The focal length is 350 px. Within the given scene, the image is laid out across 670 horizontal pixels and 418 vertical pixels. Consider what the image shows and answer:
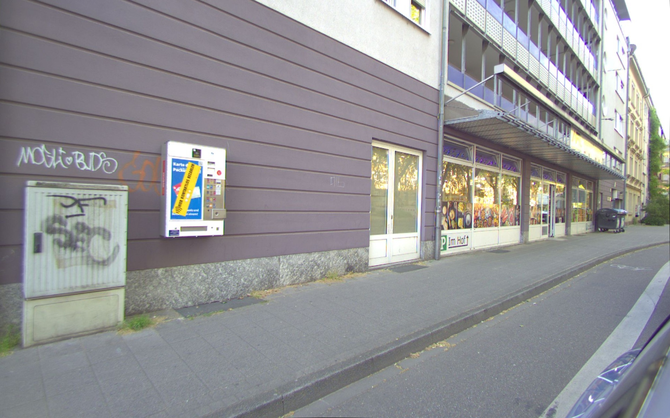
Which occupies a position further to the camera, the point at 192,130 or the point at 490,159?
the point at 490,159

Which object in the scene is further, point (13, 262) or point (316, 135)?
point (316, 135)

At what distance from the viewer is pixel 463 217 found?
30.9ft

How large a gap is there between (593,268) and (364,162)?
23.0 feet

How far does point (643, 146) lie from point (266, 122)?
4775cm

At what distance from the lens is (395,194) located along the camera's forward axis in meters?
7.30

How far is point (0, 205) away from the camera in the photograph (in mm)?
3072

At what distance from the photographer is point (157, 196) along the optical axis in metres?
3.97

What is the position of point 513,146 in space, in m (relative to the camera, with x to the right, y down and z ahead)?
(6.01, -1.87, 11.41)

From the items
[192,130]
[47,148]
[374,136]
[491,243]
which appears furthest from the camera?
[491,243]

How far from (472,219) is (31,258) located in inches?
371

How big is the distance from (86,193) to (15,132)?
0.77 metres

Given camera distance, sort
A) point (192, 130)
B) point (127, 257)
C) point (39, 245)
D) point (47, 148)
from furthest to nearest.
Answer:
point (192, 130) > point (127, 257) > point (47, 148) > point (39, 245)

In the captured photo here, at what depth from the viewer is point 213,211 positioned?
4118mm

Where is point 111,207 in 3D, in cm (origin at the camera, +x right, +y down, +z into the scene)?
(-213, 2, 337)

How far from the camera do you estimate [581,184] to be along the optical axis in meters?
18.7

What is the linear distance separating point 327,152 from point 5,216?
403 cm

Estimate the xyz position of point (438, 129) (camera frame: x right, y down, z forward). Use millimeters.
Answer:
(2538, -1721, 8172)

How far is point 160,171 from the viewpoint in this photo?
3.99 meters

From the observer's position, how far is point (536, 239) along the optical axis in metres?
13.3

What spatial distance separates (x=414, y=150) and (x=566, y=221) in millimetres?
13235

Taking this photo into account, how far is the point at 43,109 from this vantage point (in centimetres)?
325

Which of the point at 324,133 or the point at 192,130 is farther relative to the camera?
the point at 324,133
